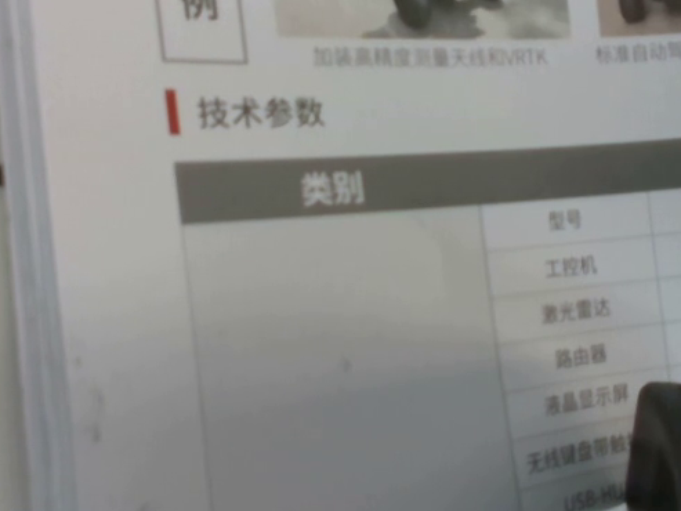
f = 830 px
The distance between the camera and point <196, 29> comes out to 12.4 centimetres.
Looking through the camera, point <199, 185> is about 12.1 centimetres away.
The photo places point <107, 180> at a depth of 11.8 centimetres.
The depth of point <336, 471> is 12.2 centimetres.
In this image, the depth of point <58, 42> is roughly 11.8 centimetres.
